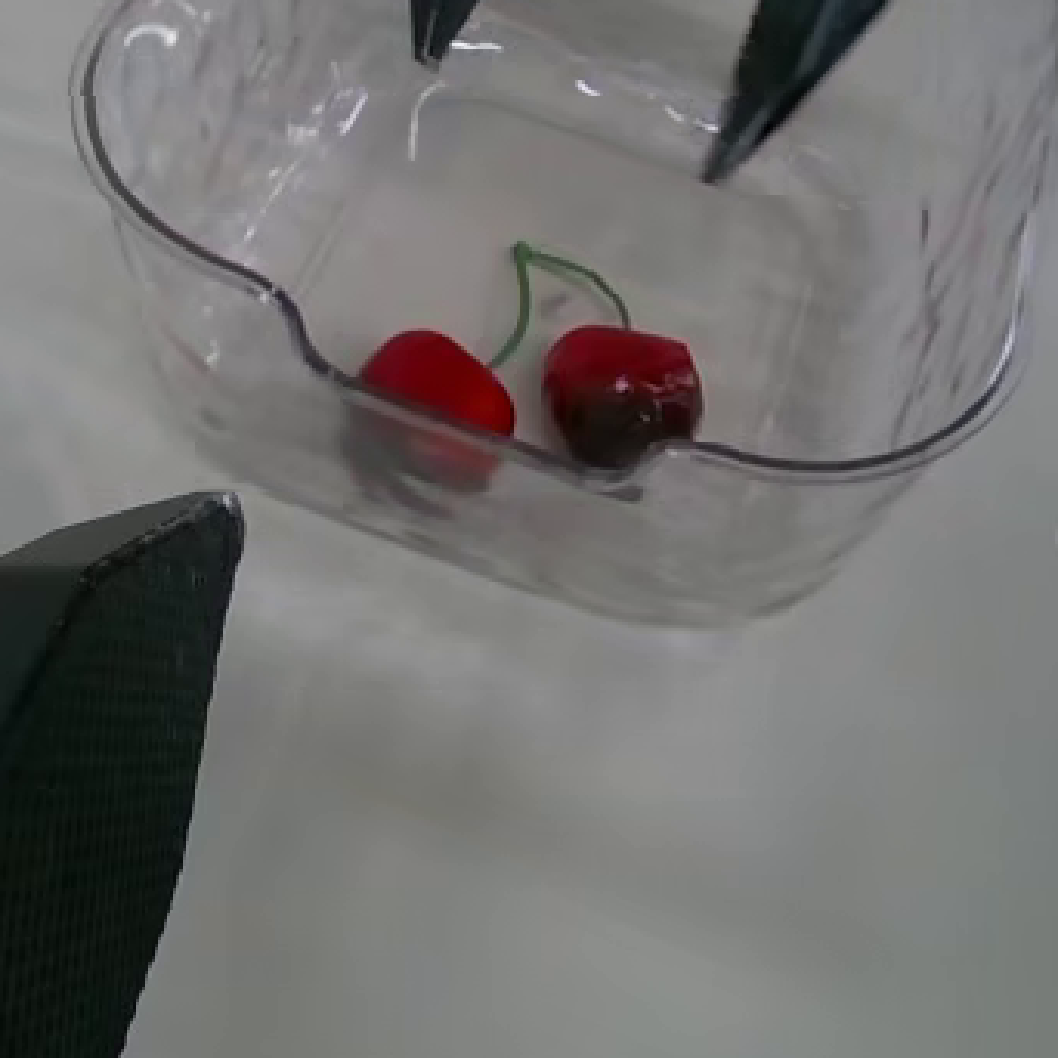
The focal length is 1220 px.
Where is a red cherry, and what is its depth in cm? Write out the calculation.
Position in the image: (620, 388)
Endpoints: (546, 395), (700, 395)
Span in the image = 700 - 546 = 154 px
Physical span: about 3.0 cm
Distance = focal length * physical span / span in the image = 1220 * 3.0 / 154 = 23.8 cm
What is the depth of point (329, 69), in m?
0.276
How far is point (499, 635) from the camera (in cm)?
22.3
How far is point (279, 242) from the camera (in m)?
0.260
